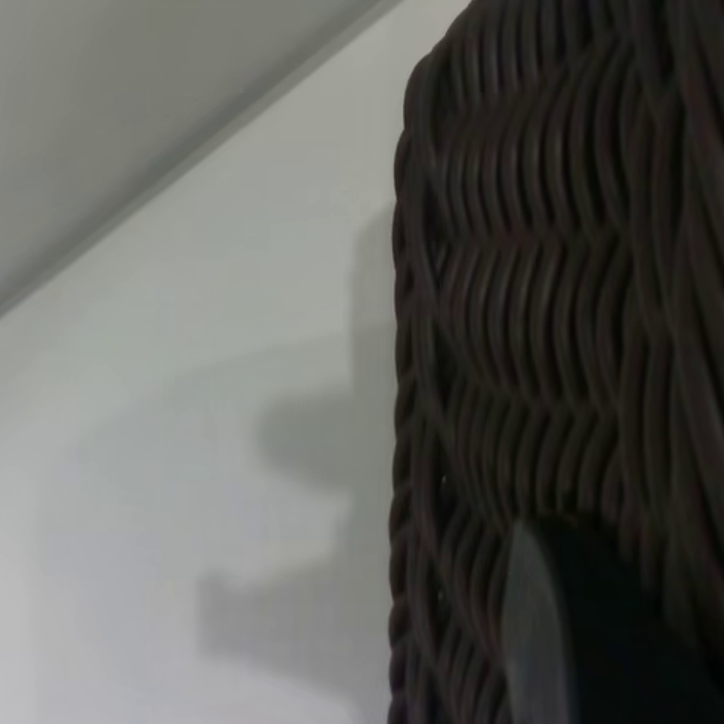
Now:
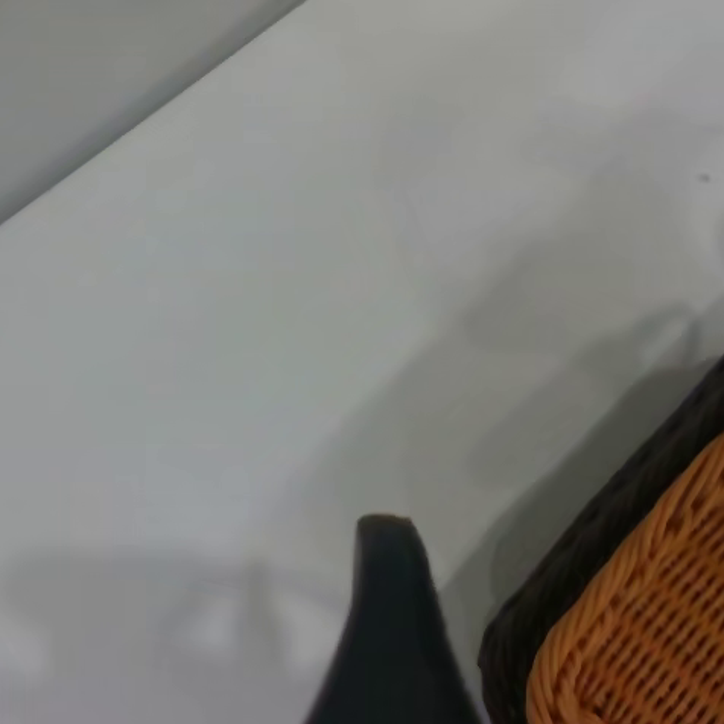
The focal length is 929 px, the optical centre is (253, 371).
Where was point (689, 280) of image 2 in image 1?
out of view
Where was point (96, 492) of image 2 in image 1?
[329, 548]
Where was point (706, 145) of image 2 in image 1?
out of view
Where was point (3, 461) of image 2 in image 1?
[205, 493]
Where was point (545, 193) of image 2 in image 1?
out of view
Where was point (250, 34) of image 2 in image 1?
out of view
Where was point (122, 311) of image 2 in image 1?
[375, 282]
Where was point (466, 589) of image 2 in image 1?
out of view
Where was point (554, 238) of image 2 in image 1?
out of view
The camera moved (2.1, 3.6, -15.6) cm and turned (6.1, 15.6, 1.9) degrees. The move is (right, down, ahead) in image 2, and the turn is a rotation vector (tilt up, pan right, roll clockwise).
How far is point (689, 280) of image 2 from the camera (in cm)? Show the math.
Match in image 1: out of view, so can't triangulate
Depth by eye: about 51.5 cm
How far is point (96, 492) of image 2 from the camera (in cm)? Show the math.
Match in image 1: (329, 548)
Lens distortion: small
With the camera's turn undone = (329, 548) rotated by (-6.1, -15.6, -1.9) degrees = (80, 659)
Shift in y = 659 - 492 = 167 px
Pixels from centre = 659 - 371 = 288 px
Depth = (focal length * move down - pixels from centre * move ahead) / shift = (929 * 3.6 - 288 * (-15.6)) / 167 = (3344.4 - (-4492.8)) / 167 = 7837.2 / 167 = 46.9 cm
